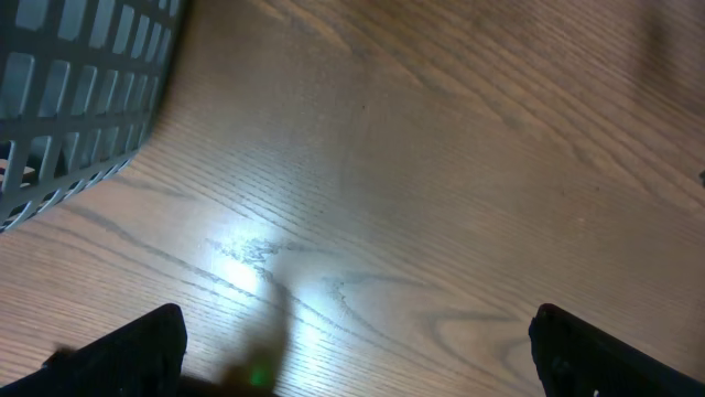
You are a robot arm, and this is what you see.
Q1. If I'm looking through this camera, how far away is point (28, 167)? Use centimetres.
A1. Somewhere near 16.9 cm.

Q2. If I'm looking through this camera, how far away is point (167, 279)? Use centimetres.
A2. Somewhere near 36.1 cm.

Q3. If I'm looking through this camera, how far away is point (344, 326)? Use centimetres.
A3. Somewhere near 38.7 cm.

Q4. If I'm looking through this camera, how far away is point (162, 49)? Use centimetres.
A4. Somewhere near 26.6 cm.

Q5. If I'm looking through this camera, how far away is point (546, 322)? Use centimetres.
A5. Somewhere near 8.6 cm.

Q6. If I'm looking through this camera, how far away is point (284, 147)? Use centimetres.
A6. Somewhere near 33.9 cm.

